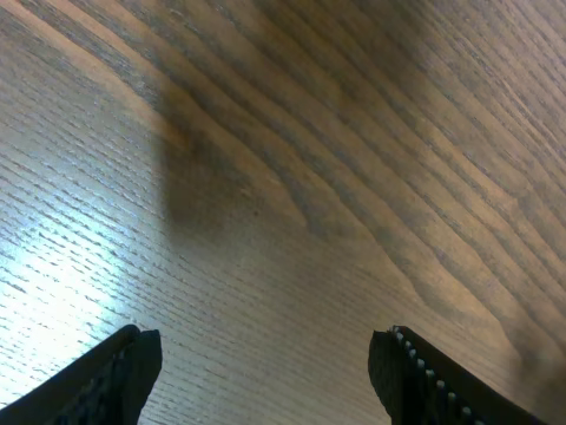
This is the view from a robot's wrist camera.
The distance from the camera to point column 334, row 262 is 7.1 inches.
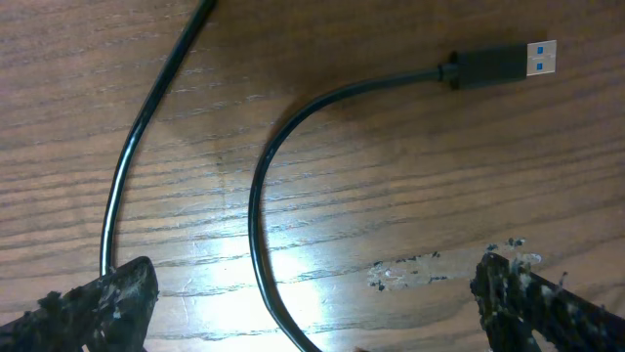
The distance from the camera to point column 90, row 204 is 5.6 inches.
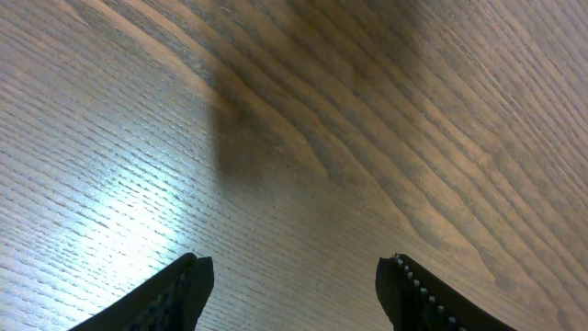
The distance from the camera to point column 522, row 140 is 7.8 inches.
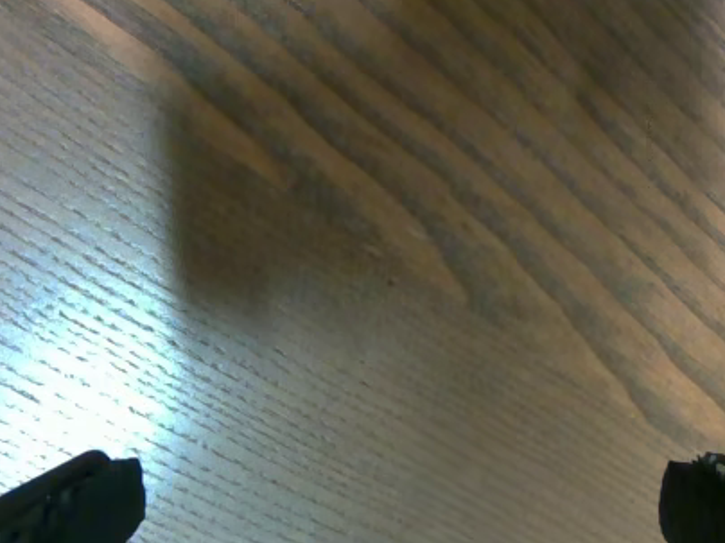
The distance from the camera to point column 52, row 368 is 6.1 inches.
